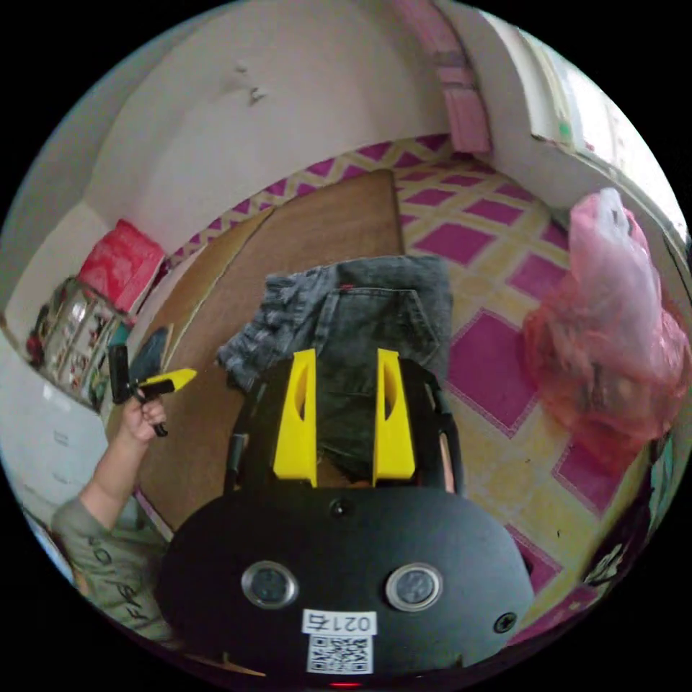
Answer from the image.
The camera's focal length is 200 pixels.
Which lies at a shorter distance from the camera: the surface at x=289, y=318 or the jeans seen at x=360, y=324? the jeans seen at x=360, y=324
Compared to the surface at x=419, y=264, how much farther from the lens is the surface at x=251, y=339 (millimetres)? 63 millimeters
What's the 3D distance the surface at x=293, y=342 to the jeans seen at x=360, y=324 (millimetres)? 115 millimeters
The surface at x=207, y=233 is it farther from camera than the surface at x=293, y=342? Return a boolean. true
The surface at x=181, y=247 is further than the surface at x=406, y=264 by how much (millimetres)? 1706 millimeters
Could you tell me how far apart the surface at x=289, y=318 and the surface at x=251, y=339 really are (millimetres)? 98 millimeters
